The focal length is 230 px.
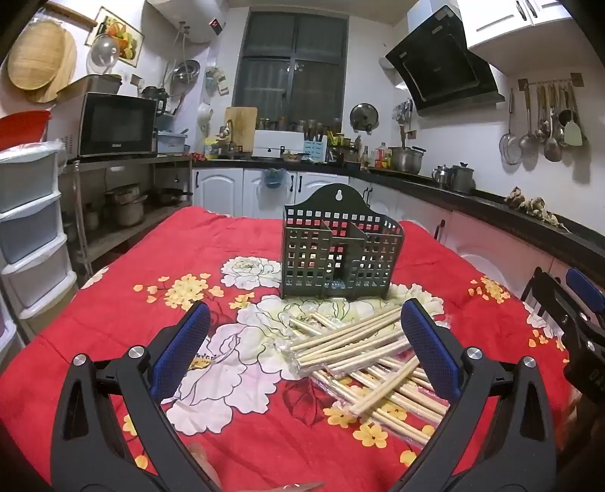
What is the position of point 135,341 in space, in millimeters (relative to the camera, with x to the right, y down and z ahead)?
(-189, 114, 196)

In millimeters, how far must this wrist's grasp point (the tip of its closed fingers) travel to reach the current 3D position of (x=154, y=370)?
89

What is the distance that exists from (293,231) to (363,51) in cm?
267.5

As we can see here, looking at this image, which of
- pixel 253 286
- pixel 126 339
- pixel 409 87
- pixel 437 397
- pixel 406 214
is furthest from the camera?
pixel 409 87

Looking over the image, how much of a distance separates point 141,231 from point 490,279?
142.2 centimetres

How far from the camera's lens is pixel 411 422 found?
0.468 ft

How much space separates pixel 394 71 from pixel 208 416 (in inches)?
113.44

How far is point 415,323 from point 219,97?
254.5 centimetres

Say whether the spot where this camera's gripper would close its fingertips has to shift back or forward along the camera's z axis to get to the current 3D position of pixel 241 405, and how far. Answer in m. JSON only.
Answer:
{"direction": "forward", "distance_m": 0.026}

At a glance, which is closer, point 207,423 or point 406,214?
point 207,423

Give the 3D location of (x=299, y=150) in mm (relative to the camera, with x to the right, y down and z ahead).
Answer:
(-24, -896, 2182)

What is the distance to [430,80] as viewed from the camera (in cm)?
113.1

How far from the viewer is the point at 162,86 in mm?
1375

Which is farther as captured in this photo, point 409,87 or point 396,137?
point 396,137

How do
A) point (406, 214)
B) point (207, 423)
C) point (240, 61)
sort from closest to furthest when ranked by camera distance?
point (207, 423)
point (406, 214)
point (240, 61)

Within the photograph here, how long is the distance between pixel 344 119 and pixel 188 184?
162.0 centimetres

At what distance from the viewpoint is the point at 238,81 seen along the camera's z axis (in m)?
1.999

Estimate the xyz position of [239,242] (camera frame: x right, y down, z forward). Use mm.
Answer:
(-140, 2, 506)

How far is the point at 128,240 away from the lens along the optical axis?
969mm

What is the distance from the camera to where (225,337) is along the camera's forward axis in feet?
0.777

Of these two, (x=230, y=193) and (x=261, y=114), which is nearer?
(x=230, y=193)

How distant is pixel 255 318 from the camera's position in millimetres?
276

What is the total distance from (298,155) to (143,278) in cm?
193.4

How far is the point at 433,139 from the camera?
145.1 cm

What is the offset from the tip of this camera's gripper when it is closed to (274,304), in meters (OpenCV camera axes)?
(-0.038, 0.052, 0.182)

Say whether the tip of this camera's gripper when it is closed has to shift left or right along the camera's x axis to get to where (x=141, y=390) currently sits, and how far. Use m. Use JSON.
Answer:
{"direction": "left", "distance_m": 0.047}

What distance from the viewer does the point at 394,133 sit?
204.7 cm
